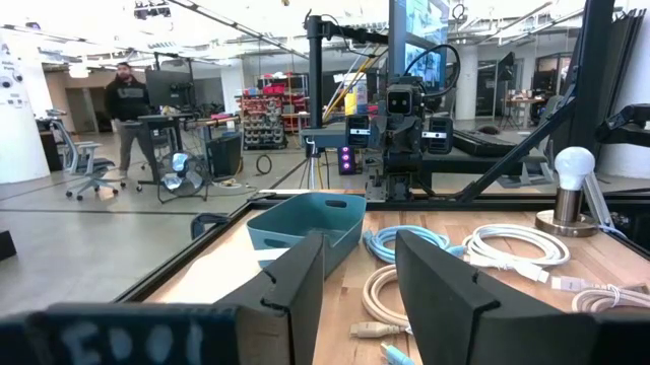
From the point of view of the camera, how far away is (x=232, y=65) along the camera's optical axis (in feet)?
14.680

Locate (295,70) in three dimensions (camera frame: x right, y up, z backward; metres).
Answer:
(-0.457, 1.588, -4.544)

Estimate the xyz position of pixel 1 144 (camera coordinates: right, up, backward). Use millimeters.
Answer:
(-3550, 442, -3546)

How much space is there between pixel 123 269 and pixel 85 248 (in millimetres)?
547

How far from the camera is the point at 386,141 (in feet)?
1.846

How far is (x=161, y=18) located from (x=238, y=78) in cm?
116.6

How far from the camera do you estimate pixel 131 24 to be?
418.9 centimetres

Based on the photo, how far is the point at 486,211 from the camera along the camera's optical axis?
554 mm

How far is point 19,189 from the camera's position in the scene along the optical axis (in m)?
3.736

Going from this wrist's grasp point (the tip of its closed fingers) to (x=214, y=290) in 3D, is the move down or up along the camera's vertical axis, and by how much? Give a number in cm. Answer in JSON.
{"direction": "down", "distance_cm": 10.9}

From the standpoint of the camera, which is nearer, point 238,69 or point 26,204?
point 26,204

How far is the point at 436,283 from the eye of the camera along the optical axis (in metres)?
0.074

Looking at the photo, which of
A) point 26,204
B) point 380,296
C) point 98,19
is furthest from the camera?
point 98,19

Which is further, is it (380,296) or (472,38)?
(472,38)

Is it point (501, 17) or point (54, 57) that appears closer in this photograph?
point (501, 17)

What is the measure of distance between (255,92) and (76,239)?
104.77 inches

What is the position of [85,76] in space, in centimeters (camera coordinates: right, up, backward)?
(-330.3, 148.2, -443.6)

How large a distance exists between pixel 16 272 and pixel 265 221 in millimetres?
2642

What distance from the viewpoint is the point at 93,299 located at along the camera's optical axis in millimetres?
1843

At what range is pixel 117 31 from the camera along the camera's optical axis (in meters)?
4.206

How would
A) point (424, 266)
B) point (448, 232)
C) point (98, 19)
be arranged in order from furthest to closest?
1. point (98, 19)
2. point (448, 232)
3. point (424, 266)

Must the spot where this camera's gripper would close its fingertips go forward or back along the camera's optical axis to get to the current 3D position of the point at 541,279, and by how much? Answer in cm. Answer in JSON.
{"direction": "forward", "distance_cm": 25.4}

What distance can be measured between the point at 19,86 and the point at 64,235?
2173 millimetres

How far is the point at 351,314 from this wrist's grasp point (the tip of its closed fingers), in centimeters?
26.9

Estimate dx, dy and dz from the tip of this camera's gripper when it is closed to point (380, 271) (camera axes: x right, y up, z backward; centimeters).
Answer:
(5.4, -8.7, -29.3)

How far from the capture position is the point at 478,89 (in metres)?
3.823

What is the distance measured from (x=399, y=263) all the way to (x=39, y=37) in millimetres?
5722
